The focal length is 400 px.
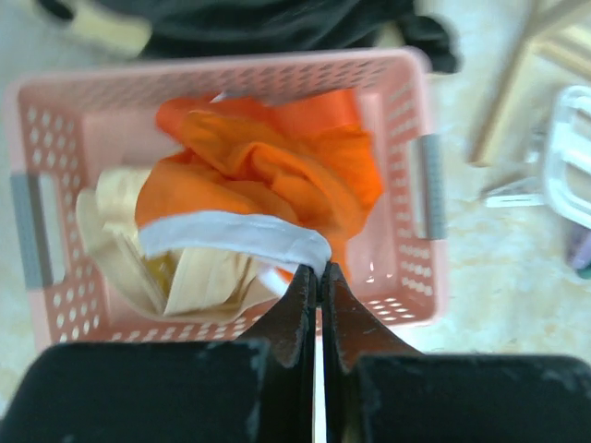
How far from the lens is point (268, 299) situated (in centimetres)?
34.1

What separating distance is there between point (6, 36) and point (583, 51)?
515 mm

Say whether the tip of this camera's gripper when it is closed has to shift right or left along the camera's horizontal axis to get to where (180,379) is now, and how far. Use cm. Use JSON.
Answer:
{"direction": "left", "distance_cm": 1.9}

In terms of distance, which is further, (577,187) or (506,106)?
(577,187)

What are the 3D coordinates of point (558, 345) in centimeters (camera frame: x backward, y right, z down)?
(-38.9, 27.0, 12.8)

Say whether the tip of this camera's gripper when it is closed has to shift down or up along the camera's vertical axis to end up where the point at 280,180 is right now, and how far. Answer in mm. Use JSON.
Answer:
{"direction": "up", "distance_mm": 46}

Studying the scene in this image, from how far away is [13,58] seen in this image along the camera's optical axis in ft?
1.166

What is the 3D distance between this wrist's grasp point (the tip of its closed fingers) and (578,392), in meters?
0.120

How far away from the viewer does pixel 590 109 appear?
0.363m

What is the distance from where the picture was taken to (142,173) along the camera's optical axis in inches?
12.30

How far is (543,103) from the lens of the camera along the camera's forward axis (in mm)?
382

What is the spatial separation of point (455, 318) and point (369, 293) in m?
0.092

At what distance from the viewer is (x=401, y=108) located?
32.6 centimetres

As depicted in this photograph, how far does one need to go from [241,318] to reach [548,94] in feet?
1.205

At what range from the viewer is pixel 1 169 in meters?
0.357

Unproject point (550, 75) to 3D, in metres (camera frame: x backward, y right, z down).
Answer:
(-0.382, 0.257, -0.147)

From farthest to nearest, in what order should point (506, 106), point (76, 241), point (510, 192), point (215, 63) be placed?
point (510, 192), point (506, 106), point (76, 241), point (215, 63)

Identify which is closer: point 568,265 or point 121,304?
point 121,304

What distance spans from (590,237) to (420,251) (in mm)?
206

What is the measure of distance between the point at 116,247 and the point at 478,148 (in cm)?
33.6

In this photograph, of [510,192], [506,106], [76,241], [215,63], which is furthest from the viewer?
[510,192]

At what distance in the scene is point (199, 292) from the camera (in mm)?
333

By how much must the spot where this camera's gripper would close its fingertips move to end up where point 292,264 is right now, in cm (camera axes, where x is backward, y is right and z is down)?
(-0.1, -1.1, -0.3)

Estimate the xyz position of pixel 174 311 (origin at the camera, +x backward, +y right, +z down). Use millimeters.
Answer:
(-330, -98, 73)

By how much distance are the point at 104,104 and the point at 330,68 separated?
0.188 meters

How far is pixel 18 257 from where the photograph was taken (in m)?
0.359

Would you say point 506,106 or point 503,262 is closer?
point 506,106
